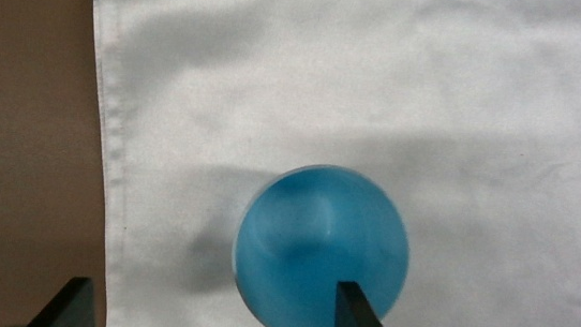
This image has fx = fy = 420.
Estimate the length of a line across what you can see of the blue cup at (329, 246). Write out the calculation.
Real size ≈ 7.7 cm
Edges: (241, 293), (396, 212)
Size in pixels = √((396 − 241)² + (293 − 212)²) = 175 px
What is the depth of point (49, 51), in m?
0.26
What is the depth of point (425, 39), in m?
0.26
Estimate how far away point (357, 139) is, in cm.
26.2
